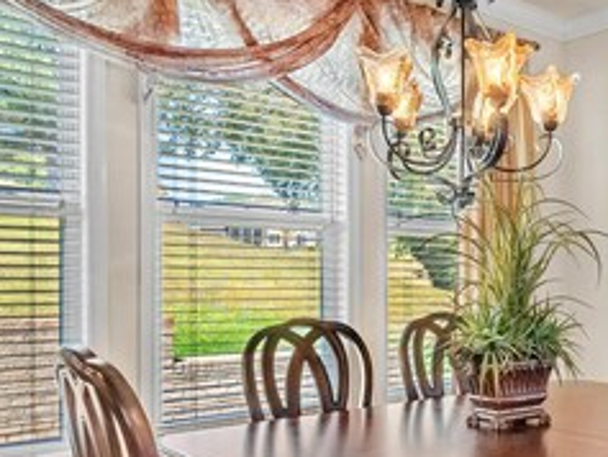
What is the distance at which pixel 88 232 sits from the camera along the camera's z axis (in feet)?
10.0

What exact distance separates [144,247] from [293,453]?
1.39 meters

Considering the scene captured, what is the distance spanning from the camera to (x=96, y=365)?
148cm

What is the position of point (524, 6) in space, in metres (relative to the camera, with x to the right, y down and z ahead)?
(1.22, -1.22, 4.28)

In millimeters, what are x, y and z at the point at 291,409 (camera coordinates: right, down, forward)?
(-30, 586, 2584)

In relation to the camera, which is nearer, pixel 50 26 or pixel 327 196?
pixel 50 26

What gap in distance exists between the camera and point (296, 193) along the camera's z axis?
3590 millimetres

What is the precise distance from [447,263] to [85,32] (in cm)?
195

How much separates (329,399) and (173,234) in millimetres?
981

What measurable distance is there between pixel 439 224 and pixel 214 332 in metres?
1.34

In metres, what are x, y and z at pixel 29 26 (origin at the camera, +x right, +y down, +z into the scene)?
(-0.89, -0.67, 3.00)

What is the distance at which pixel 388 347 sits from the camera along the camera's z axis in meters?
3.77

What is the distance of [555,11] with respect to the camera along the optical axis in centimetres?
436

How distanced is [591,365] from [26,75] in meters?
3.11

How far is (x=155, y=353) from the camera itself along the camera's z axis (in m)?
3.18

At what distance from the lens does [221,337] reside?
132 inches

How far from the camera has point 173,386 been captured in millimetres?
3242

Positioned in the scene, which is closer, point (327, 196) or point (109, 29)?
point (109, 29)

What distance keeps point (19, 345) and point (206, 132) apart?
1.06 m

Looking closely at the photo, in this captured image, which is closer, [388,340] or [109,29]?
[109,29]

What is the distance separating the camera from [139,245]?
3.14m
